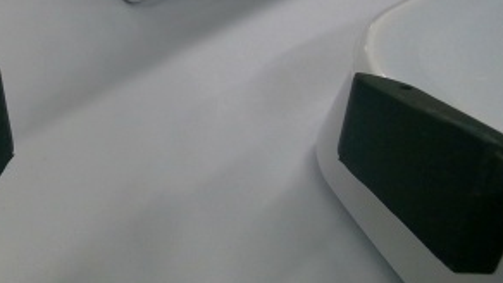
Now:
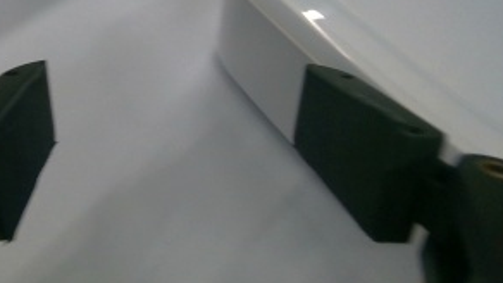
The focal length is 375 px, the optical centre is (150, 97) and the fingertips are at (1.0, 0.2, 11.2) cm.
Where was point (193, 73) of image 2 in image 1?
[282, 177]
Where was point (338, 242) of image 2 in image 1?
out of view
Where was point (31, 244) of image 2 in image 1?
out of view
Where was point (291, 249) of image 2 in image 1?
out of view
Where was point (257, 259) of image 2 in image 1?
out of view
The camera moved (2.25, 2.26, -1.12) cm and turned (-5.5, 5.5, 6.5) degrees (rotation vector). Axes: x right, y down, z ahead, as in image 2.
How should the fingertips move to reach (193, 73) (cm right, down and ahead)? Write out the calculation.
Same point in image 1: (282, 177)
Lens distortion: small
Corrected for the turn = (282, 177) rotated by (5.5, -5.5, -6.5) degrees = (247, 126)
Shift in x = 247 - 193 = 54 px
Pixels from centre = 247 - 150 = 97 px
Depth = (focal length × move right - pixels from centre × move ahead) / shift = (375 × 2.25 - 97 × (-1.12)) / 54 = (843.75 - (-108.64)) / 54 = 952.39 / 54 = 17.6 cm
Right of the camera = (x - centre x) × depth / focal length = (193 - 150) × 17.6 / 375 = 2.0 cm
Down from the camera = (y - centre y) × depth / focal length = (73 - 97) × 17.6 / 375 = -1.1 cm
Offset = (right, down, depth) - fingertips = (2.0, -1.1, 17.6) - (1.0, 0.2, 11.2) = (1.0, -1.3, 6.4) cm
Is that point where the fingertips would close? no
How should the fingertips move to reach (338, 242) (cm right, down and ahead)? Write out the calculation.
Same point in image 1: out of view, so can't triangulate
Depth ≈ 13.1 cm
Right of the camera = (x - centre x) × depth / focal length = (338 - 150) × 13.1 / 375 = 6.6 cm
Down from the camera = (y - centre y) × depth / focal length = (242 - 97) × 13.1 / 375 = 5.1 cm
Offset = (right, down, depth) - fingertips = (6.6, 5.1, 13.1) - (1.0, 0.2, 11.2) = (5.6, 4.9, 1.9) cm
Is that point where the fingertips would close? no
